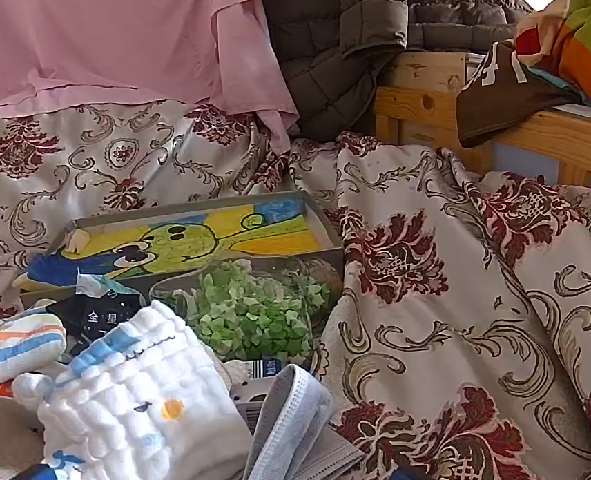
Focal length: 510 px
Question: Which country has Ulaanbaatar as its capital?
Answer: Mongolia

Question: Give the depth of the point at (27,89) relative to the camera. No need to be exact.
Answer: approx. 100 cm

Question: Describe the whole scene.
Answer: A surface draped in pale fabric with dark red flowers and scrolls holds a white quilted cloth, a striped cloth, a grey fabric strip and a clear container of green pieces. Behind them is a framed, brightly coloured cartoon picture. Pink cloth, a dark padded item and a wooden frame are at the back.

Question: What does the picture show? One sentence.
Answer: A pile of cloths and other items, including a clear container of green pieces, sits on patterned fabric in front of a framed cartoon picture.

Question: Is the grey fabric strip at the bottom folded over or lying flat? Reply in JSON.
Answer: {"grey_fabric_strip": "folded over"}

Question: Please compare the point at (23,77) and the white muslin cloth at (141,419) and say which is nearer to the camera.
Answer: the white muslin cloth at (141,419)

Question: Who's farther from the camera here, the point at (567,441) or the point at (337,421)?
Answer: the point at (337,421)

Question: I'd like the distance from the camera to the point at (404,324). No need to be exact.
Answer: approx. 46 cm

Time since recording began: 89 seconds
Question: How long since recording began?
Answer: 89 seconds

